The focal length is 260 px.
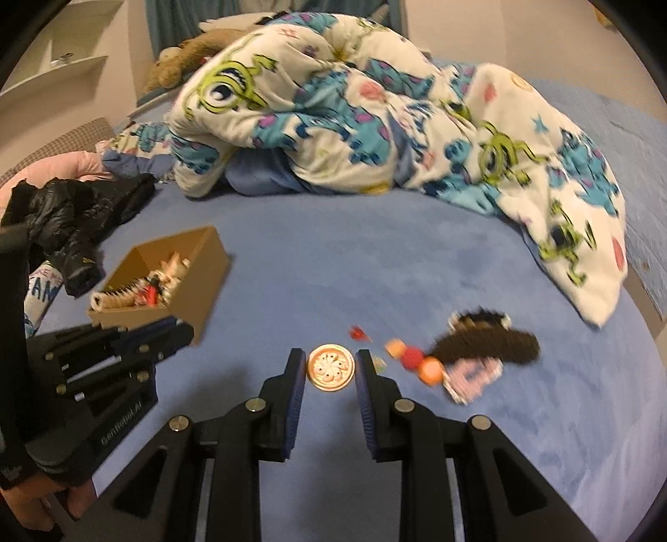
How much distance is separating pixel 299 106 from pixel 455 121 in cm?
37.9

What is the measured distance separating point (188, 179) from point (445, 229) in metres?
0.677

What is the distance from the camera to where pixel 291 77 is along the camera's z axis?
41.3cm

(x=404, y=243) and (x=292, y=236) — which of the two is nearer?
(x=404, y=243)

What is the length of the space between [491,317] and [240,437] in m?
0.283

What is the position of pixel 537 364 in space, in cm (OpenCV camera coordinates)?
(23.6, 8.6, 20.8)

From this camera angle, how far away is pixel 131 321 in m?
0.266

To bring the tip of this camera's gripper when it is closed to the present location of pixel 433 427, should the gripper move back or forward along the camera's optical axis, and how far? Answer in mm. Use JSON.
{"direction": "back", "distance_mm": 67}

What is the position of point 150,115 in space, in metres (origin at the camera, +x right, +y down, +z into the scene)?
(-1.009, -0.977, 0.938)

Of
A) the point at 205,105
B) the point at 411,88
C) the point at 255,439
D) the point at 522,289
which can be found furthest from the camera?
the point at 411,88

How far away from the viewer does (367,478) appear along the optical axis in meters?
0.170

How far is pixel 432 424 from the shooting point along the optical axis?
0.063m

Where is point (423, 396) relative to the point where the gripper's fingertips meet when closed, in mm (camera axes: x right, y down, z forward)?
(90, 68, 90)

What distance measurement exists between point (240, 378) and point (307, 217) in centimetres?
35.1

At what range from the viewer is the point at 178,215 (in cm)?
65.3

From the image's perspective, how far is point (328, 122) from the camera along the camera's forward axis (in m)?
0.475

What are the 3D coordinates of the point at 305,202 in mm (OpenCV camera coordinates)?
(-52, -195, 563)

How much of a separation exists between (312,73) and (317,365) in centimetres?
63.8

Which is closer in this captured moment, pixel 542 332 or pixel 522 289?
pixel 542 332

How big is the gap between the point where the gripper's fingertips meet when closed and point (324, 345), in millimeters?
7

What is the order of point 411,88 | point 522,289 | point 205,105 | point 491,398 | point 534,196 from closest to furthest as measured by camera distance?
point 491,398 → point 522,289 → point 534,196 → point 205,105 → point 411,88

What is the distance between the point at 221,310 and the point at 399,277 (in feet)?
0.826

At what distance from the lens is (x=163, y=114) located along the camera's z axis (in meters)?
0.956

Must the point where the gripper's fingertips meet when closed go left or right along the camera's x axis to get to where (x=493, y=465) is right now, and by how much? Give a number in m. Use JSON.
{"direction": "right", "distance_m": 0.041}

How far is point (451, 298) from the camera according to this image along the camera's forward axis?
303 millimetres

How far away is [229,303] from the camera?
0.349m

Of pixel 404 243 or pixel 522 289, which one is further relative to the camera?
pixel 404 243
